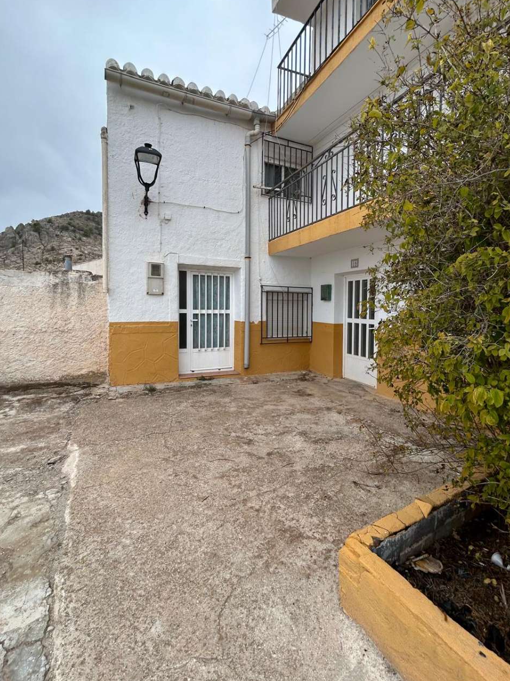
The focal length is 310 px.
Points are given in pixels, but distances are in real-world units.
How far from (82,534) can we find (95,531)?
3.2 inches

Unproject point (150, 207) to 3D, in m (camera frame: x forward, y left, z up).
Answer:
(5.73, 1.96, 2.50)

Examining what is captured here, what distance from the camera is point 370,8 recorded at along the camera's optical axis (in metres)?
3.69

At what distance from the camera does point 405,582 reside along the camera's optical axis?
1383mm

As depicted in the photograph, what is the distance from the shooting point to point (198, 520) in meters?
2.29

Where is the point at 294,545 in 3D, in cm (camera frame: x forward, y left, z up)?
(205, -25, -127)

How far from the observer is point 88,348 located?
610 centimetres

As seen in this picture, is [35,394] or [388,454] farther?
[35,394]

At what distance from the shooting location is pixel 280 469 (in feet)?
9.73

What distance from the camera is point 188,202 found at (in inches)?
237

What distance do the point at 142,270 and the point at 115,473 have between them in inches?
155

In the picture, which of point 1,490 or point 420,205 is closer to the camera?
point 420,205

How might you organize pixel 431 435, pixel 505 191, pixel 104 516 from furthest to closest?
pixel 104 516 → pixel 431 435 → pixel 505 191

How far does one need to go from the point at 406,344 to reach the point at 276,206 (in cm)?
603

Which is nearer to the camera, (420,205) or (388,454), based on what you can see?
(420,205)

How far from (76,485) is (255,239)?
17.9 ft

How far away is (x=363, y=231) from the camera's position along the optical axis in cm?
470

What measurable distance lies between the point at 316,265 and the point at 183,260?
9.72 feet

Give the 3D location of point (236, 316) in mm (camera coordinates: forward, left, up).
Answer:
(6748, 399, 546)

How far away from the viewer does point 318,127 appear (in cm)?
615

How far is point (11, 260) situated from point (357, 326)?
49.1 feet

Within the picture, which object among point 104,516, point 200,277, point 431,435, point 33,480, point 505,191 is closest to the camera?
point 505,191

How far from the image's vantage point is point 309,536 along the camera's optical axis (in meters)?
2.13
